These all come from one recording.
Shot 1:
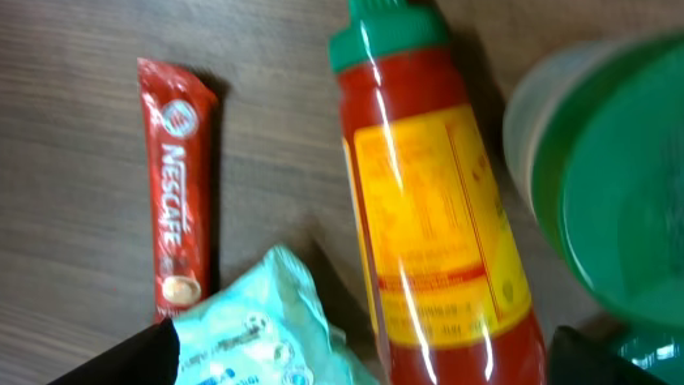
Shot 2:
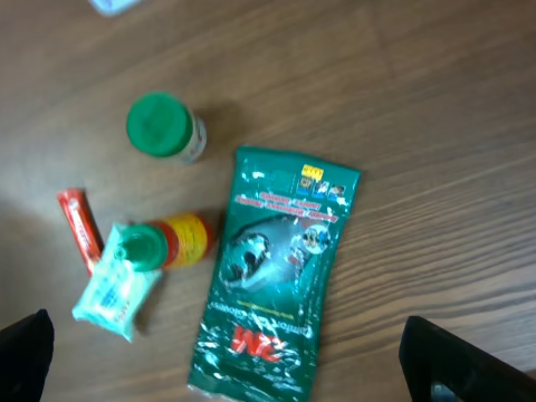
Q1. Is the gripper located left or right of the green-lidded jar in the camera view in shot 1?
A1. left

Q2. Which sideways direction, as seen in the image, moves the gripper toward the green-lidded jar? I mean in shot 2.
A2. left

